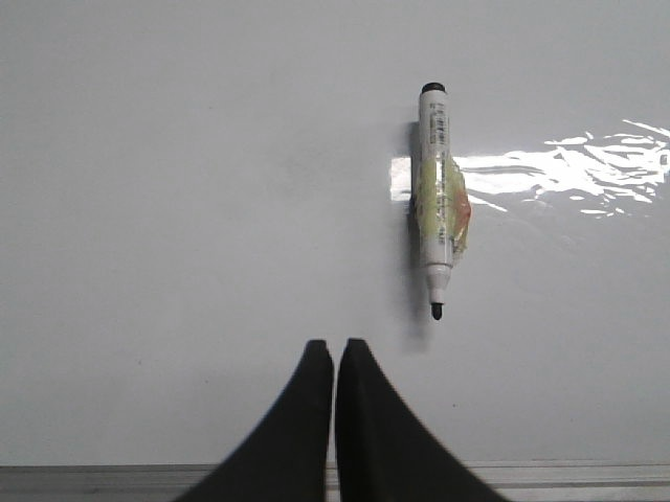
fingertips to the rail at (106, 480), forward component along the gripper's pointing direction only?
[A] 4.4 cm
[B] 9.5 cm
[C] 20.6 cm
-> [B]
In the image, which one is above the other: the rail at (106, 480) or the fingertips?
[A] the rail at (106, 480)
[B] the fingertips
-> [B]
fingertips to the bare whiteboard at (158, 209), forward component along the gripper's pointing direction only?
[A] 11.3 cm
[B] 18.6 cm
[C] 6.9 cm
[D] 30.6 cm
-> [B]
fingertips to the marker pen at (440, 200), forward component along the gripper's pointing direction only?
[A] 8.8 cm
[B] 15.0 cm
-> [B]
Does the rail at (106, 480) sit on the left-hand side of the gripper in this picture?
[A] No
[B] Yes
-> [B]
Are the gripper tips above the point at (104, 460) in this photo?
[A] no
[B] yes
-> [B]
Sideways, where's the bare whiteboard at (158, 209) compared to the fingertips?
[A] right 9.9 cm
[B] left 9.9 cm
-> [B]
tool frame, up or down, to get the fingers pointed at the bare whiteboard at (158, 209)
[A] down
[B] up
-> [A]
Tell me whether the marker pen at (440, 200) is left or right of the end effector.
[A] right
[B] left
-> [A]
